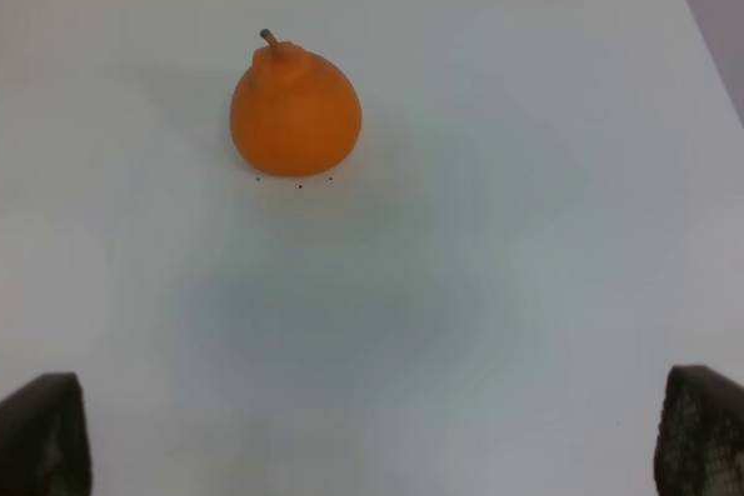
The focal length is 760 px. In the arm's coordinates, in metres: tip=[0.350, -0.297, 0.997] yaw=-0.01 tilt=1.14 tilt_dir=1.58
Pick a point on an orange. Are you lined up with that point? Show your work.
Orange: at (295, 113)
Spot straight below the gripper: below the picture
Gap right in the picture: about -0.027 m
Gap up in the picture: about 0.301 m
Picture right, in the arm's axes = (cos(yaw), sin(yaw)) = (cos(-0.01), sin(-0.01)) = (1.000, -0.010)
Picture up, in the arm's axes = (-sin(yaw), cos(yaw)) = (0.010, 1.000)
Move = gap right * picture right + gap up * picture up = -0.027 * (1.000, -0.010) + 0.301 * (0.010, 1.000) = (-0.024, 0.301) m
Goal = tip + move = (0.350, -0.297) + (-0.024, 0.301) = (0.326, 0.004) m
Length of the move = sqrt((-0.024)^2 + 0.301^2) = 0.302 m
Lined up (within 0.02 m)? 0.302 >= 0.02, so no
